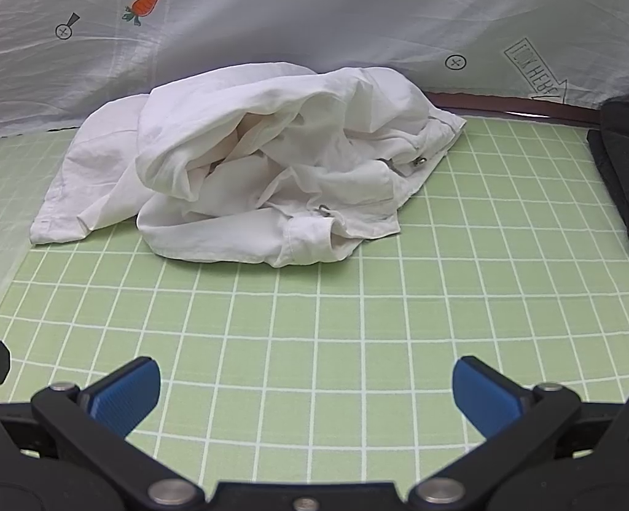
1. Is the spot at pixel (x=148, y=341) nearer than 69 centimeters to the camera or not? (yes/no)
yes
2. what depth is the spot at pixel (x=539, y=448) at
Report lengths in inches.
approx. 2.6 inches
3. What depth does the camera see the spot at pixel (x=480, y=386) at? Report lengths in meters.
approx. 0.106 meters
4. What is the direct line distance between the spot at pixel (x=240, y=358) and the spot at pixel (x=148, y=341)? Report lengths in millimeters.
approx. 85 millimeters
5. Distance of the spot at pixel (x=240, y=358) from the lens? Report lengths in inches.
approx. 14.4 inches
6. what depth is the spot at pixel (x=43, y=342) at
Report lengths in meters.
approx. 0.375 meters
